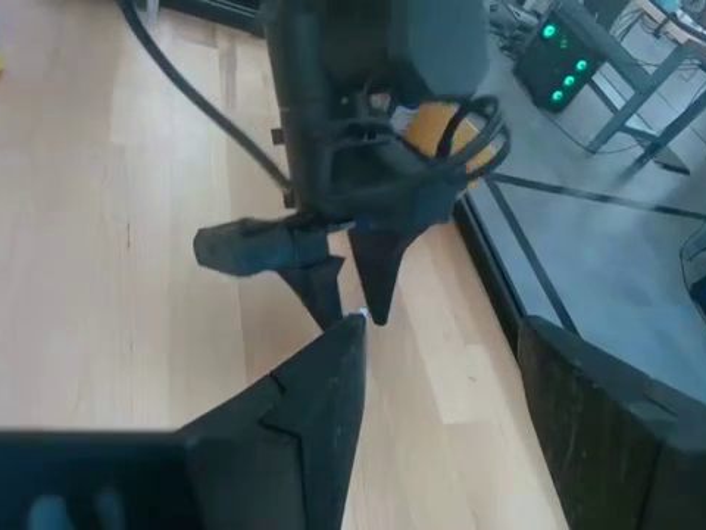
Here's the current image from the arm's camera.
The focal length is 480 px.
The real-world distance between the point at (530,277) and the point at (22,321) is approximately 193 cm.
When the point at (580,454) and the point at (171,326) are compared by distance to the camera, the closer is the point at (580,454).
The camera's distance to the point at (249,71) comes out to 54 cm.
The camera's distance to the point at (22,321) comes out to 29 cm.
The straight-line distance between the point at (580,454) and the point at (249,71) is 55 cm.
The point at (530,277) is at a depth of 198 cm.
